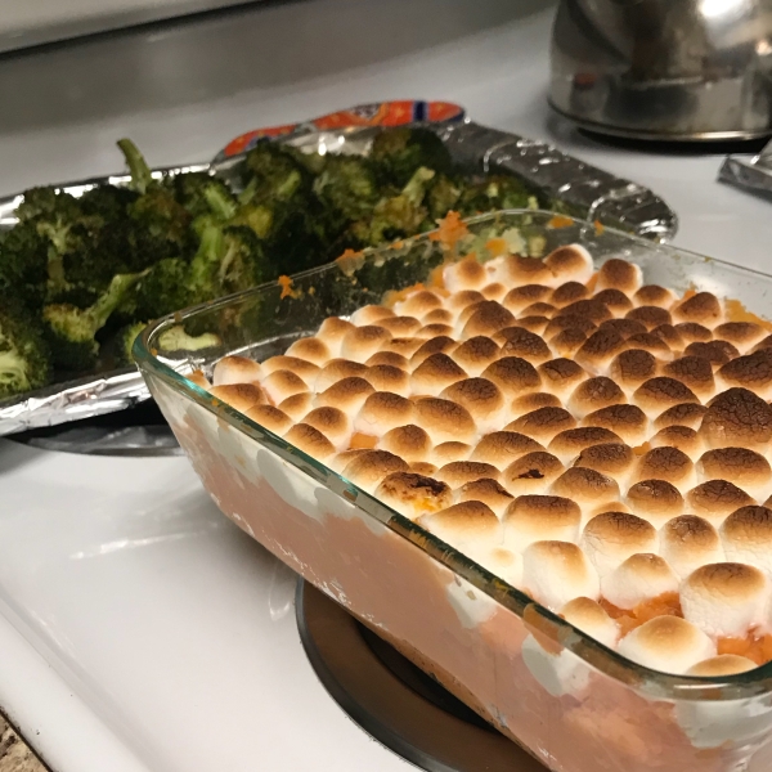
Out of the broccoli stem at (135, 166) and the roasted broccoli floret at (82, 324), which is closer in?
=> the roasted broccoli floret
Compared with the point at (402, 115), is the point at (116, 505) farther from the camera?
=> no
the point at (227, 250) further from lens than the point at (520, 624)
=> yes
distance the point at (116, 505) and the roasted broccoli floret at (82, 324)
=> 14.0 cm
